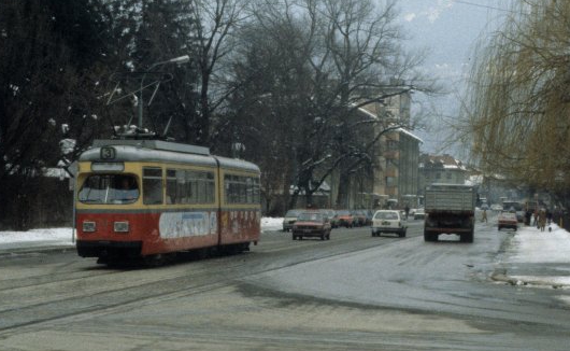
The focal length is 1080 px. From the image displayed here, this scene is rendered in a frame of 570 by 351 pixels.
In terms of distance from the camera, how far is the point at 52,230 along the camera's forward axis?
49253 mm

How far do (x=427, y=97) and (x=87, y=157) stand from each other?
50557 millimetres

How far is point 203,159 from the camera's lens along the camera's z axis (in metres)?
31.4

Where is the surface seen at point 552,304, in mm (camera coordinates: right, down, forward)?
(4869, 2341, 19767)

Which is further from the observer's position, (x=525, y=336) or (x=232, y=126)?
(x=232, y=126)

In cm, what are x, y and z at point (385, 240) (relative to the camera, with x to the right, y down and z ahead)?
(505, 326, 5423)

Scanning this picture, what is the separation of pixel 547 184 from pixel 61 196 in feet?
92.1

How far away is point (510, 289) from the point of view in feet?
76.8

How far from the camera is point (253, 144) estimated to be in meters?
77.9

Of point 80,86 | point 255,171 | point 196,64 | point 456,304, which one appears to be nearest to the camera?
point 456,304

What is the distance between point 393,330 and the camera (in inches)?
576

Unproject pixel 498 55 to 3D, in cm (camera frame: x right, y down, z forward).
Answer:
(587, -330, 2965)

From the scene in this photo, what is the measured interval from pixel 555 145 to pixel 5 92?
23.7 m

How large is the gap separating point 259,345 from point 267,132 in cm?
6249

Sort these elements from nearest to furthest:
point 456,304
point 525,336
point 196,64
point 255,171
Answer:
point 525,336 < point 456,304 < point 255,171 < point 196,64

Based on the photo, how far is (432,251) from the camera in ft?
138

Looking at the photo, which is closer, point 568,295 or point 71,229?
point 568,295

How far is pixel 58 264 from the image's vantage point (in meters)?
29.2

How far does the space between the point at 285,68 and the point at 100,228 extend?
153 feet

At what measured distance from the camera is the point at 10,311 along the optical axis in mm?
15720

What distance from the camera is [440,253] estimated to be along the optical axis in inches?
1585

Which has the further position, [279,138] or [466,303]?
[279,138]

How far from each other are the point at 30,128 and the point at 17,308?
91.6 ft
